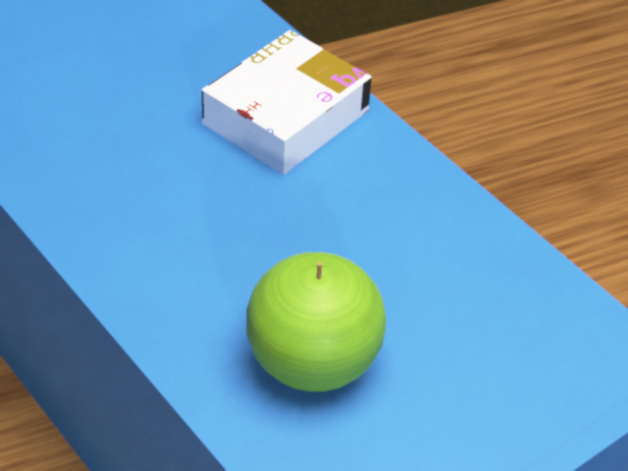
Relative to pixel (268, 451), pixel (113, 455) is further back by 14.9 centimetres.
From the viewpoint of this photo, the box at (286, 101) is 83.8 centimetres away.
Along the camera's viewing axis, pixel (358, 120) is 87.4 centimetres out.
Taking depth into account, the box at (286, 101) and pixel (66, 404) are 24.2 centimetres apart.
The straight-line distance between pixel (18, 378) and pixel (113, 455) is 14.5 centimetres.
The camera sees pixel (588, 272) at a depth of 104.9 centimetres.
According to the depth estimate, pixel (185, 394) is 71.7 centimetres from the camera.
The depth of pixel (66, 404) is 88.1 centimetres.
